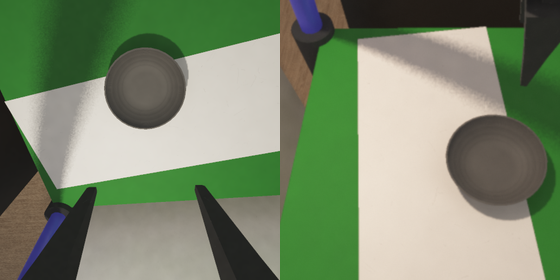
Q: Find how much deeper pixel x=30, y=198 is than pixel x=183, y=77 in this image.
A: The distance from the camera to pixel x=30, y=198 exceeds that to pixel x=183, y=77 by 114.3cm.
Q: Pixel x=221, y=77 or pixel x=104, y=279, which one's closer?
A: Out of pixel x=104, y=279 and pixel x=221, y=77, closest to the camera is pixel x=221, y=77.
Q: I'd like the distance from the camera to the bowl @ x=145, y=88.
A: The camera sees the bowl @ x=145, y=88 at a depth of 38.3cm.
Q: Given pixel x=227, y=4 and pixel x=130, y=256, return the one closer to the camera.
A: When pixel x=227, y=4 and pixel x=130, y=256 are compared by distance to the camera, the closer is pixel x=227, y=4.
